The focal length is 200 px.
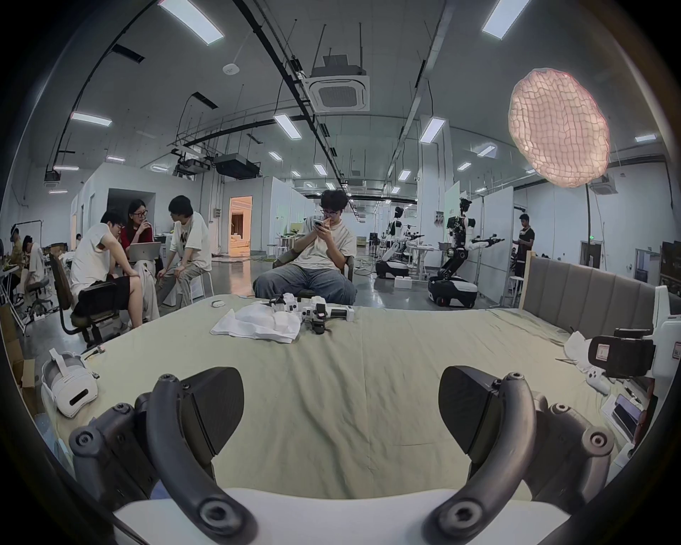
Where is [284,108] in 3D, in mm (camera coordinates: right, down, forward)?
(-1393, -4055, 3729)

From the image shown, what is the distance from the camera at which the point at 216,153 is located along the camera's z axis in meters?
5.484

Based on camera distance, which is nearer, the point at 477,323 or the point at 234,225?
the point at 477,323

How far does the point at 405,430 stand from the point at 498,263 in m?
3.141

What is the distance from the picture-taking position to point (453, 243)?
2.645m

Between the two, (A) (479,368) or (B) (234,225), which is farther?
(B) (234,225)

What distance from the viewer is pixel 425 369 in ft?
1.677

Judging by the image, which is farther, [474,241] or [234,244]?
[234,244]

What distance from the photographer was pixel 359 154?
22.239 ft

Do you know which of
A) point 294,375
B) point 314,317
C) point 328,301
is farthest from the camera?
point 328,301

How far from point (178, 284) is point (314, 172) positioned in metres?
7.442

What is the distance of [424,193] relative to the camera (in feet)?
17.706

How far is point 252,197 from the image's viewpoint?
6.579m

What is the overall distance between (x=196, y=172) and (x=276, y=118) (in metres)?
4.623

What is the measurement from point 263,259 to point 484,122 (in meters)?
8.322

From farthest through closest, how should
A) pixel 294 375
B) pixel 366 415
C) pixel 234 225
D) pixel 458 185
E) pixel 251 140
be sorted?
pixel 234 225 > pixel 251 140 > pixel 458 185 > pixel 294 375 > pixel 366 415

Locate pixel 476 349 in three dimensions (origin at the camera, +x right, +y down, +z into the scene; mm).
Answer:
(493, 280, 594)

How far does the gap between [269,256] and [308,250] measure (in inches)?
218.82

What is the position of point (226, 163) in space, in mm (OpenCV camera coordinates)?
(-3767, -3584, 5277)

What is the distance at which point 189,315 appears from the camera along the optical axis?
2.467 feet

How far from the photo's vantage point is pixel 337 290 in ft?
3.791

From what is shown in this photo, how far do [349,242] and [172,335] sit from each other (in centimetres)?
137.4

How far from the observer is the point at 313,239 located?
1.571 meters
